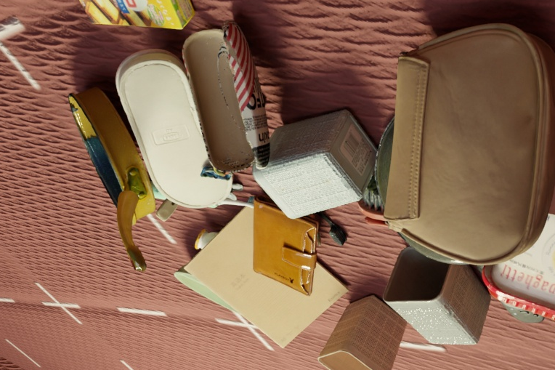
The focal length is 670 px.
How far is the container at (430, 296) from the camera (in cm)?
87.3
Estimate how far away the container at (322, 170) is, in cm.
77.5
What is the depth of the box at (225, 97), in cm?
73.3
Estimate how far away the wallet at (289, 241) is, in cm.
94.7
